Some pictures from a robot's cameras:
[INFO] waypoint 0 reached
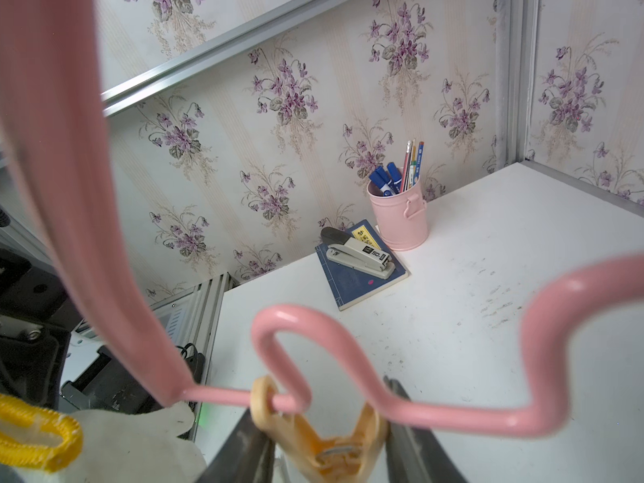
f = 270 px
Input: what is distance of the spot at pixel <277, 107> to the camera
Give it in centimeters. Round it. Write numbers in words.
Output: Fifty-two centimetres
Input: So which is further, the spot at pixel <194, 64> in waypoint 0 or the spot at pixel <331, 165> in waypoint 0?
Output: The spot at pixel <331, 165> in waypoint 0
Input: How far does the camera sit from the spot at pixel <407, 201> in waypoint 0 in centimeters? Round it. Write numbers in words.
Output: Forty-five centimetres
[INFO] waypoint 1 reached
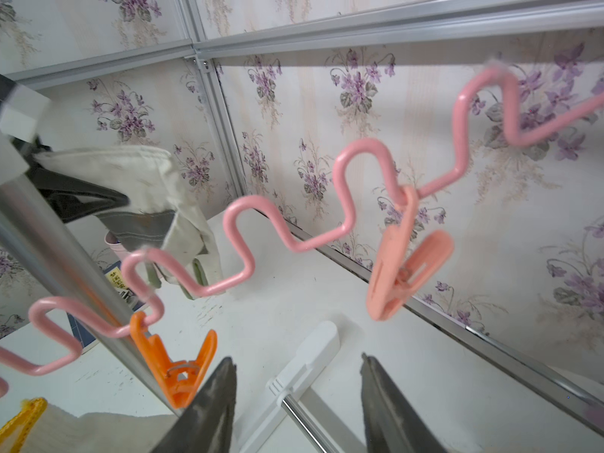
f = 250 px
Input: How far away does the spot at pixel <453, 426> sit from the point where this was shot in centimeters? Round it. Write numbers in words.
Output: Thirty-two centimetres
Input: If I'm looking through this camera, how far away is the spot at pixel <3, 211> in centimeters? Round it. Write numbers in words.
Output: Ten centimetres
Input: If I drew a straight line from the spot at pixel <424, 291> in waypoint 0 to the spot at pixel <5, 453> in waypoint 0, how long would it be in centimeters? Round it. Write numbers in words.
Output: Forty-three centimetres
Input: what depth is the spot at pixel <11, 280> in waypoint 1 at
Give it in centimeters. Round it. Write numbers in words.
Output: Fifty-four centimetres
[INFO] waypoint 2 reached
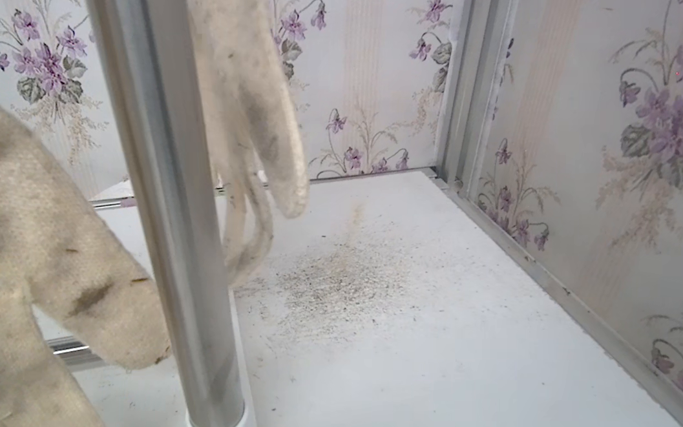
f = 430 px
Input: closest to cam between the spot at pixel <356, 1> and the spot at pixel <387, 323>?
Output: The spot at pixel <387, 323>
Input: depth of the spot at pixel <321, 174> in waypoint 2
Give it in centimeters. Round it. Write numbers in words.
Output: Fifty-four centimetres
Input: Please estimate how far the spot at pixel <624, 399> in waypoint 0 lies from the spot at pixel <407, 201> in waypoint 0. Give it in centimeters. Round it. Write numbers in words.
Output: Thirty-two centimetres
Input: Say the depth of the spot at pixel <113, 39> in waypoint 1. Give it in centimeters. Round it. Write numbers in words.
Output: Fifty-one centimetres
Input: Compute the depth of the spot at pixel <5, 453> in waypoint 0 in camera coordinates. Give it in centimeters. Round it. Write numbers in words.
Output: Ten centimetres
